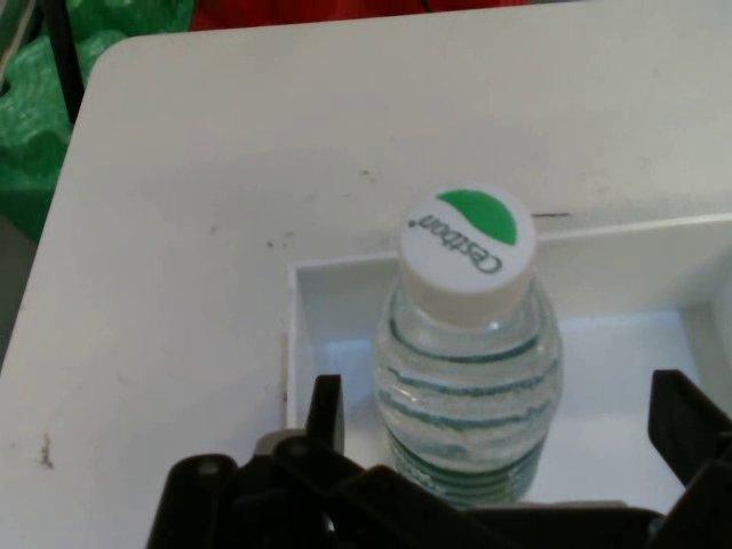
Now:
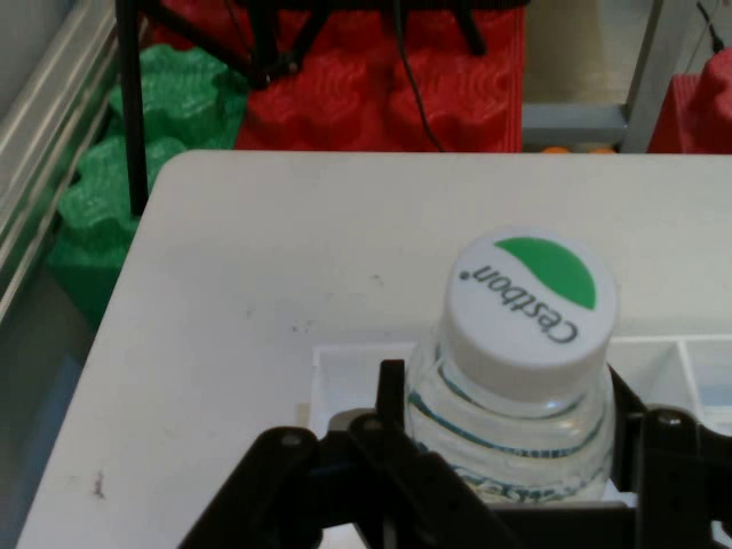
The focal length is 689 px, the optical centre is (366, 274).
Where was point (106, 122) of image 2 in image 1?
[38, 21]
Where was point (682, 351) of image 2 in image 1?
out of view
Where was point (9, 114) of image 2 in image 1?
out of view
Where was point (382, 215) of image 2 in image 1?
[367, 97]
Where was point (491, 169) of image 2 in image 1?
[497, 28]
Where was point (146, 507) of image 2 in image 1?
[105, 472]
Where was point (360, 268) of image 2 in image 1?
[344, 163]
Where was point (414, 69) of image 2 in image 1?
out of view
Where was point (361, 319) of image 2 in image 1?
[350, 226]
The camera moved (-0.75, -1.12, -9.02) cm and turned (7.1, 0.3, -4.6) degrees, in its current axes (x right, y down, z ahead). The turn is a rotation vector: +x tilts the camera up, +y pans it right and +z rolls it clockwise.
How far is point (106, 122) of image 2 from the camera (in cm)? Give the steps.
Match in image 1: (38, 21)
Lens distortion: small
Corrected for the turn = (38, 21) rotated by (-7.1, -0.3, 4.6) degrees = (64, 89)
Parallax in x = 64 - 106 = -42 px
Pixels from centre = 64 - 366 = -302 px
Depth = (focal length · move right - pixels from centre · move ahead) / parallax = (689 · (-0.75) - (-302) · (-9.02)) / (-42) = (-516.75 - 2724.04) / (-42) = -3240.79 / (-42) = 77.2 cm
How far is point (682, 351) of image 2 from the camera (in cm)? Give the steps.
Match in image 1: out of view, so can't triangulate
Depth ≈ 36.4 cm
